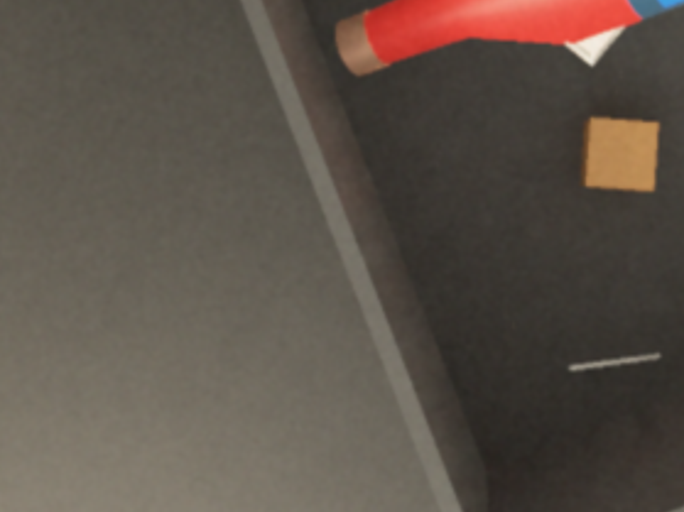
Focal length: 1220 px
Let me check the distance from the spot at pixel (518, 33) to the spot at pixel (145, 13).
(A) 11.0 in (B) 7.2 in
A
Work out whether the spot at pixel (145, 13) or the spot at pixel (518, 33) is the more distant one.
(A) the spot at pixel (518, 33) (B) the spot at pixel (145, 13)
B
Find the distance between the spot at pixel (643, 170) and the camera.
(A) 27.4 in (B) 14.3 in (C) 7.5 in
A
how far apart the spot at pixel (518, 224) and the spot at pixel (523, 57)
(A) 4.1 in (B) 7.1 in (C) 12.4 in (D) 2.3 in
A
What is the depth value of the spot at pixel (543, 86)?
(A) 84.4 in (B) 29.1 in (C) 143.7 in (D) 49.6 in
B
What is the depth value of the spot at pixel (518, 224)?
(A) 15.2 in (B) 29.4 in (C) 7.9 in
B
